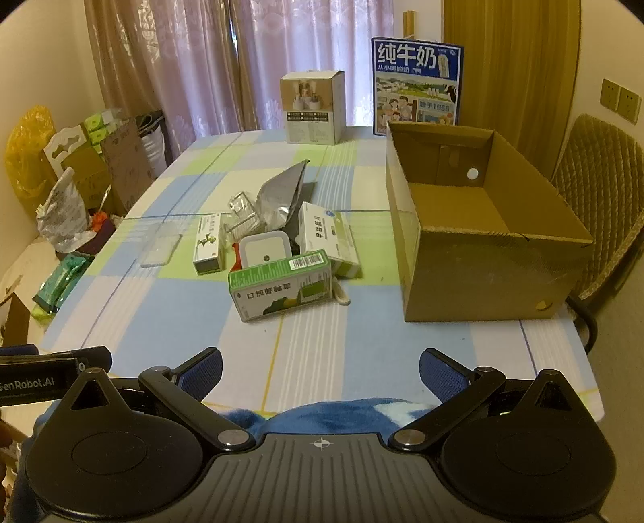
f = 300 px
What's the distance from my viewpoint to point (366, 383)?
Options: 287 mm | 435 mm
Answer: 287 mm
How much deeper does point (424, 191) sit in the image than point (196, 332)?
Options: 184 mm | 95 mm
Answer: 184 mm
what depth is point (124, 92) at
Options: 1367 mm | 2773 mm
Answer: 1367 mm
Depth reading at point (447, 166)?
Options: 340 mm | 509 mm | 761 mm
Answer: 509 mm
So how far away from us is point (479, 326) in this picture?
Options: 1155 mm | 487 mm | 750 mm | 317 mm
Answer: 317 mm
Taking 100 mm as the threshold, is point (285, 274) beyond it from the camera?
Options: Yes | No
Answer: Yes
